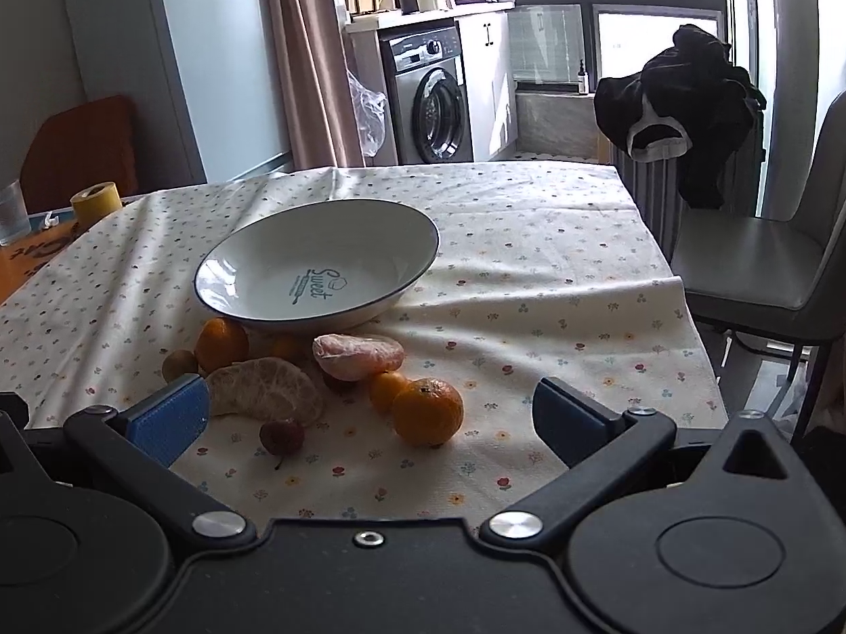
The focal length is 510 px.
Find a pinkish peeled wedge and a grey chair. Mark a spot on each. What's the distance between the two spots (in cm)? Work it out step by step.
Pinkish peeled wedge: at (358, 355), depth ≈ 28.3 cm
Grey chair: at (795, 259), depth ≈ 78.4 cm
Gap across the image ≈ 90.9 cm
Depth gap = 78.4 - 28.3 = 50.1 cm
Straight-line distance = √(gap across the image² + depth gap²) = √(90.9² + 50.1²) = 103.8 cm
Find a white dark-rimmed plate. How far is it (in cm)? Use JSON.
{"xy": [409, 221], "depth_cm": 44.6}
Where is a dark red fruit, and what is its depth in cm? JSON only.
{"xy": [282, 436], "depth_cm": 26.5}
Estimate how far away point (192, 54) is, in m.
1.105
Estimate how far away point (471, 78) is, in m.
2.257
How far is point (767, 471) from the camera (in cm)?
6.0
